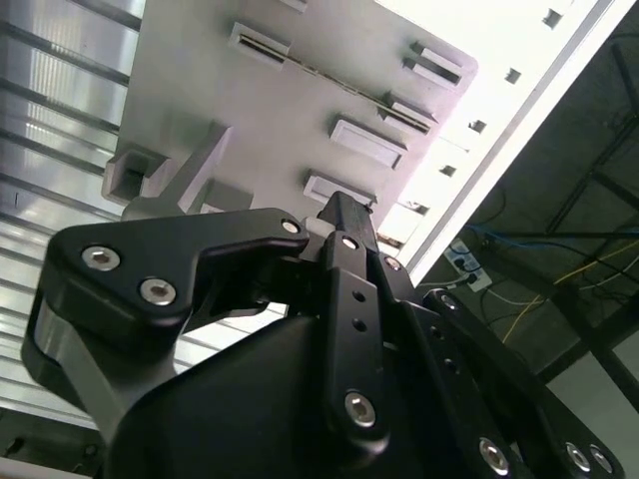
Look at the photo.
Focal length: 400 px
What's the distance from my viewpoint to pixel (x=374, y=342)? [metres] It's about 0.084 metres away.
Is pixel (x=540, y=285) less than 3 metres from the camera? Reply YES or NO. YES
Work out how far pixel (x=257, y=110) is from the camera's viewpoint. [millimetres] About 285 millimetres.
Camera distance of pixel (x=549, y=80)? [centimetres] 28.2 centimetres from the camera.
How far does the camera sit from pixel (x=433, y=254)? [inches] 14.2 inches, roughly.
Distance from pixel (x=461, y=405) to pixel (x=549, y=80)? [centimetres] Somewhere around 28.8 centimetres.
